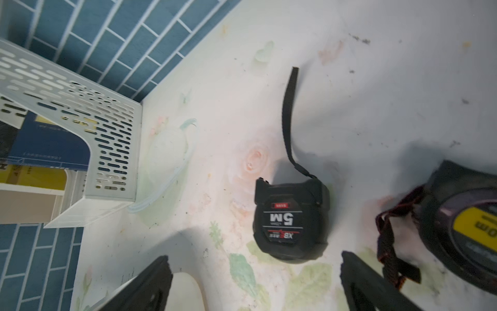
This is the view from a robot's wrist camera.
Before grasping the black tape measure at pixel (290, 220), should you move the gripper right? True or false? true
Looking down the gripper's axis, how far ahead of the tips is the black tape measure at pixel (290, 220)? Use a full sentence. The forward distance from the fingertips along the gripper's axis to the black tape measure at pixel (290, 220) is 4.9 cm.
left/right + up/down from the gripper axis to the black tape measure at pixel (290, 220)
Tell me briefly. Shift 3.3 cm to the right and 2.1 cm down.
